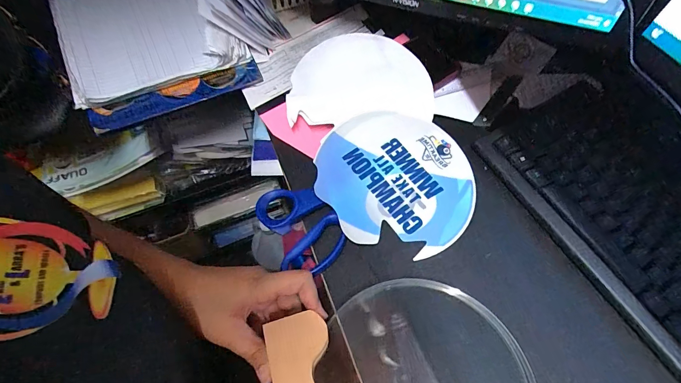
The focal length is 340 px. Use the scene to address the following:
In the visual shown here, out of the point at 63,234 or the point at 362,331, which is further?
the point at 362,331

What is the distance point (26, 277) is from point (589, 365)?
41.3 cm

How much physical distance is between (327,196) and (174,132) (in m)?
0.422

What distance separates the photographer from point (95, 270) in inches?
8.15

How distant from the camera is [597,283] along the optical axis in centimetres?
31.8

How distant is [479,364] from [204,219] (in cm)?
77.0

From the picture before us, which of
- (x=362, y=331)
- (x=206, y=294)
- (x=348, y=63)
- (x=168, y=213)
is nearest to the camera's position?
(x=206, y=294)

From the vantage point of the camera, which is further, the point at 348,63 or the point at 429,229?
the point at 348,63

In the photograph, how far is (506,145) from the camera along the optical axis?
1.257 feet

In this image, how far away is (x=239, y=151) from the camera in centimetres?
66.5

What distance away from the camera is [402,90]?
1.398 feet

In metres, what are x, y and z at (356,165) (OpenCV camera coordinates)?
(0.018, -0.028, 0.380)

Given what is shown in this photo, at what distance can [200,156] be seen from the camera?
2.095 feet

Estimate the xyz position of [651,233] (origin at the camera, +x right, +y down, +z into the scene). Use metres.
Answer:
(0.290, 0.039, 0.320)

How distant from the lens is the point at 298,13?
55.8 cm

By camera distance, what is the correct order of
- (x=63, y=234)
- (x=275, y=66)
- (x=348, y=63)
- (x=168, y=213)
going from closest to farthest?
(x=63, y=234) → (x=348, y=63) → (x=275, y=66) → (x=168, y=213)

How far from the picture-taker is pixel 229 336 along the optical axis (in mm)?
283

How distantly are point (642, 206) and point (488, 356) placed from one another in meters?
0.208

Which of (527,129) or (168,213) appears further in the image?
(168,213)

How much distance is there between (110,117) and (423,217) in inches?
16.83

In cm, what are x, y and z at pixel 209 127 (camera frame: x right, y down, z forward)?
(-24.9, -12.2, 65.1)

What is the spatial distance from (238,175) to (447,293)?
561mm

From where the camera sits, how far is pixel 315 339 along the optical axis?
28.7cm
